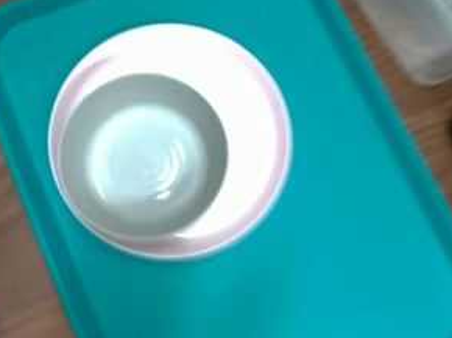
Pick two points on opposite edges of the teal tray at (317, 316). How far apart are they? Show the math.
True size: about 30.4 cm
Opposite edges: (47, 264), (401, 124)
Size in the image = sqrt((401 - 47)^2 + (264 - 124)^2) = 381 px
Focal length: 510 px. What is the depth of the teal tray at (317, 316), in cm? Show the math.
Depth = focal length * true size / size in the image = 510 * 30.4 / 381 = 40.7 cm
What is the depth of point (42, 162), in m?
0.40
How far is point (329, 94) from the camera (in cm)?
44.4
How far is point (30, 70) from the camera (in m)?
0.41
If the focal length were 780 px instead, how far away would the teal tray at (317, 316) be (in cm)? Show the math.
Depth = focal length * true size / size in the image = 780 * 30.4 / 381 = 62.2 cm
